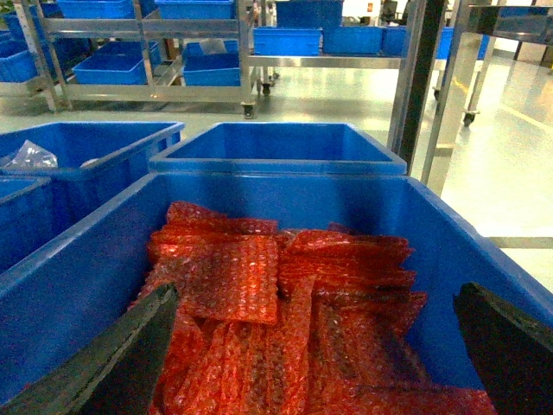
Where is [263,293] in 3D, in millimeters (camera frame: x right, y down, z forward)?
(-17, 74, 331)

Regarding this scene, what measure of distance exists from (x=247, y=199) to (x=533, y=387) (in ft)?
1.357

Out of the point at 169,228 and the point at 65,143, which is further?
the point at 65,143

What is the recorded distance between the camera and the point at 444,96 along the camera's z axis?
68.3 cm

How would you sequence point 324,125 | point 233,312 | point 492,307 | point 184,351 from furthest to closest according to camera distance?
point 324,125 → point 233,312 → point 184,351 → point 492,307

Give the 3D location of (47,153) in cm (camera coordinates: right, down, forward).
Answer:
(-50.1, -13.3, 73.9)

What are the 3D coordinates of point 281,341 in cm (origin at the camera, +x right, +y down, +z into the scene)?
(-0.1, 10.5, 28.9)

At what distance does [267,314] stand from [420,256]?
0.584 ft

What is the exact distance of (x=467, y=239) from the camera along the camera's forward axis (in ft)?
0.948

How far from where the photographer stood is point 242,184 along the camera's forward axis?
465mm

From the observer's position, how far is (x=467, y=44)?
0.615 metres

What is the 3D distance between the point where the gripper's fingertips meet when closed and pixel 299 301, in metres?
0.229

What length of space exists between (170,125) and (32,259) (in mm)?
713

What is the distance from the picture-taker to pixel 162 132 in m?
0.768

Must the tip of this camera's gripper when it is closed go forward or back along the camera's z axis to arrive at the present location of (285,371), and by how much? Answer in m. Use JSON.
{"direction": "forward", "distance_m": 0.157}

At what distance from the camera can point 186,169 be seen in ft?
1.555

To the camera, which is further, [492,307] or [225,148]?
[225,148]

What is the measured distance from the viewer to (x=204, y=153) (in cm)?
72.1

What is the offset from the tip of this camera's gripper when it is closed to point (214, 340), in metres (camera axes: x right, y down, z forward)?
(-0.064, 0.079, 0.182)

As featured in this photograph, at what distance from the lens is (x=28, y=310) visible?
0.766 feet

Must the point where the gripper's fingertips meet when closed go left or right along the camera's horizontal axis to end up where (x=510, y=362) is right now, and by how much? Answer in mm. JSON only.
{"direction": "right", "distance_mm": 44}

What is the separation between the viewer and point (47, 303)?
9.83 inches

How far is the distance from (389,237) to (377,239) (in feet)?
0.046

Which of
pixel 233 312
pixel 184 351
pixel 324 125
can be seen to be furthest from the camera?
pixel 324 125

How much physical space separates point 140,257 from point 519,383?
377 mm

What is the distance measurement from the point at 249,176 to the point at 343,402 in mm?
305

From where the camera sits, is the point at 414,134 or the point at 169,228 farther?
the point at 414,134
